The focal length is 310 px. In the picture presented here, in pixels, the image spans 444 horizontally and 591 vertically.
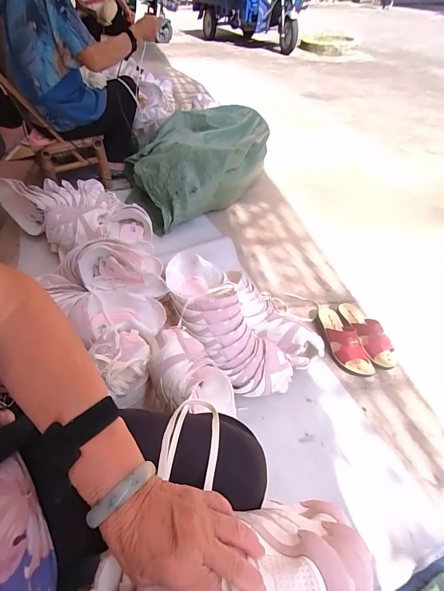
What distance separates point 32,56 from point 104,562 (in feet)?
4.349

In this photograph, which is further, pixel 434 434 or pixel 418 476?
pixel 434 434

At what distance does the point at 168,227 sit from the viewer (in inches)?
45.77

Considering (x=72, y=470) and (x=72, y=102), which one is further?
(x=72, y=102)

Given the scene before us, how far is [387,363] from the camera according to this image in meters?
0.954

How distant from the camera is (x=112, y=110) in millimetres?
1348

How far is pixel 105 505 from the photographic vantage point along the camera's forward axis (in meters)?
0.240

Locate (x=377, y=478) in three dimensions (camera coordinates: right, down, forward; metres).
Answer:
(0.320, 0.389, 0.743)

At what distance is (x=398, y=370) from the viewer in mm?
953

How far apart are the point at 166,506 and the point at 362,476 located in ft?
2.062

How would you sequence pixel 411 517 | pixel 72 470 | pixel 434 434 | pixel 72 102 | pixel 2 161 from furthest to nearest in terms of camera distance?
pixel 2 161 > pixel 72 102 > pixel 434 434 > pixel 411 517 > pixel 72 470

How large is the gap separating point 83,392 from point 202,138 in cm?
120.1

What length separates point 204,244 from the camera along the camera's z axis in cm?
119.0

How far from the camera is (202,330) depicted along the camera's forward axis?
0.717 metres

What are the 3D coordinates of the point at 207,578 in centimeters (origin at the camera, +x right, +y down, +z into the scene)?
(-1.5, 20.9, 24.0)

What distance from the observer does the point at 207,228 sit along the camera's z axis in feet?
4.264

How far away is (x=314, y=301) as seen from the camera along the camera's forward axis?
109.9cm

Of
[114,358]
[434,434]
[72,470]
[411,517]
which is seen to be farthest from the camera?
[434,434]

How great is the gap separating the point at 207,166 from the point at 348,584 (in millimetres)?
1140

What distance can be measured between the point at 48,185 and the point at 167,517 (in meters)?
1.197

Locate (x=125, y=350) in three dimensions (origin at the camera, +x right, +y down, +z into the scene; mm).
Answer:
(-187, 99, 566)

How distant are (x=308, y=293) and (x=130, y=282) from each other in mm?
645

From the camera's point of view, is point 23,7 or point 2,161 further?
point 2,161
